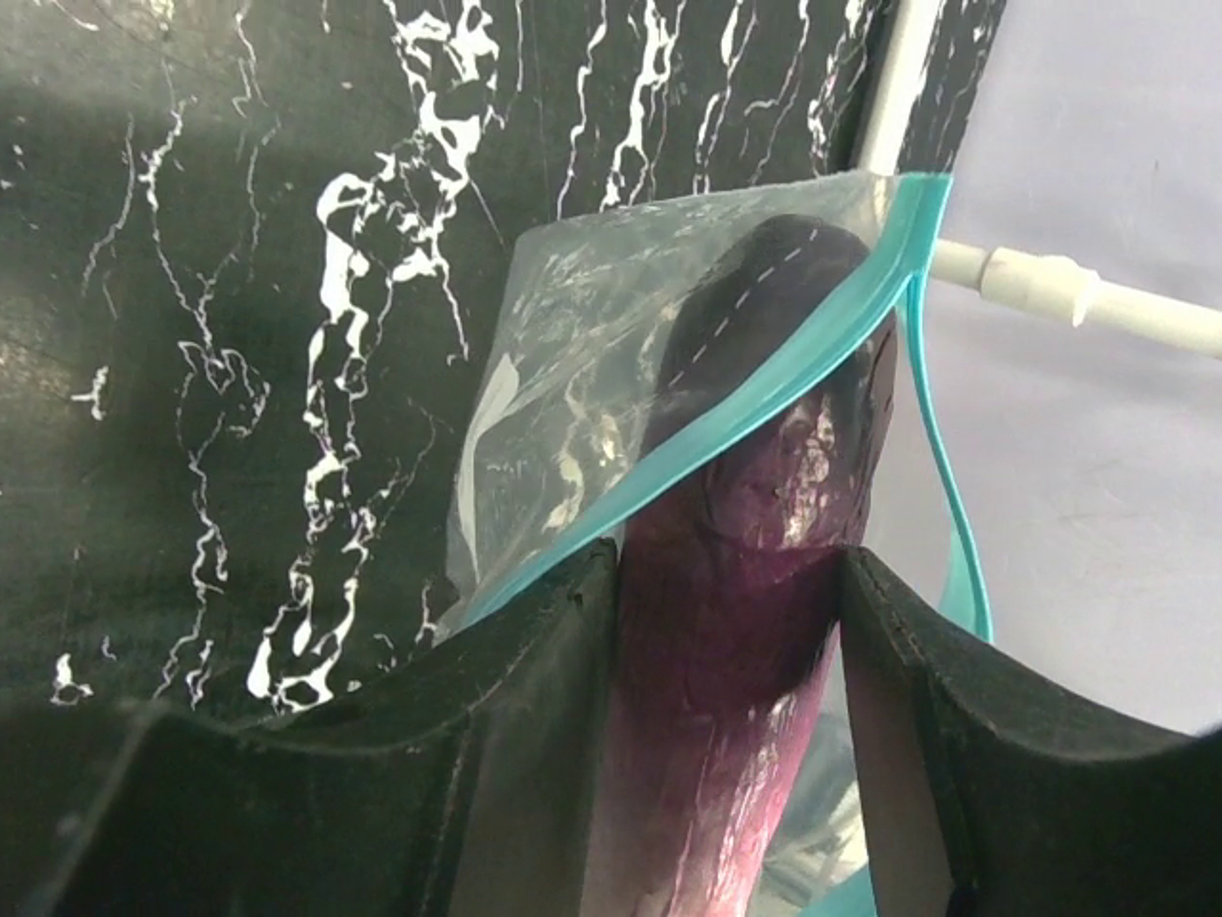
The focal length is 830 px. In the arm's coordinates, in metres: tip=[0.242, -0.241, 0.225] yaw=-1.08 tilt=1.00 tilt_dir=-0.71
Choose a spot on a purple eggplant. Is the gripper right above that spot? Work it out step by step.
Purple eggplant: pixel (755, 518)
Going straight down, the gripper lands at: (724, 564)
Gap right in the image: about -0.004 m
Gap up in the image: about 0.016 m
Image right, in the arm's axes = (cos(yaw), sin(yaw)) = (cos(-1.08), sin(-1.08)) = (0.471, -0.882)
Image up, in the arm's axes = (-sin(yaw), cos(yaw)) = (0.882, 0.471)
Move = gap right * image right + gap up * image up = -0.004 * (0.471, -0.882) + 0.016 * (0.882, 0.471) = (0.012, 0.011) m
Target = tip + move = (0.242, -0.241) + (0.012, 0.011) = (0.254, -0.230) m
Distance to move = sqrt(0.012^2 + 0.011^2) = 0.016 m
Lined up (within 0.02 m)? 0.016 < 0.02, so yes
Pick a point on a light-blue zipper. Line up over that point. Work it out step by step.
Light-blue zipper: pixel (783, 383)
Going straight down, the gripper lands at: (724, 564)
Gap right in the image: about 0.008 m
Gap up in the image: about 0.034 m
Image right, in the arm's axes = (cos(yaw), sin(yaw)) = (cos(-1.08), sin(-1.08)) = (0.471, -0.882)
Image up, in the arm's axes = (-sin(yaw), cos(yaw)) = (0.882, 0.471)
Move = gap right * image right + gap up * image up = 0.008 * (0.471, -0.882) + 0.034 * (0.882, 0.471) = (0.034, 0.009) m
Target = tip + move = (0.242, -0.241) + (0.034, 0.009) = (0.276, -0.232) m
Distance to move = sqrt(0.034^2 + 0.009^2) = 0.035 m
Lined up already (within 0.02 m)? 0.035 >= 0.02, so no
